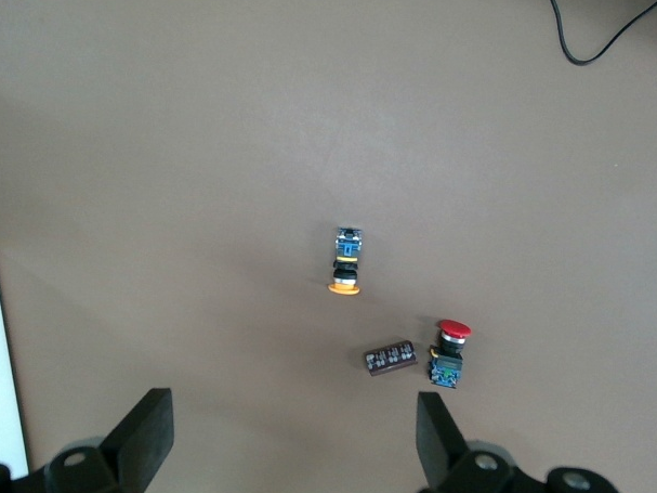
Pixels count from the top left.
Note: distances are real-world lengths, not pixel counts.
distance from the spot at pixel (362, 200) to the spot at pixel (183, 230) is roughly 23.3 cm
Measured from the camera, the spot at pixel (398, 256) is 53.0 cm away.
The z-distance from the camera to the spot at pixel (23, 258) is 55.4 cm.
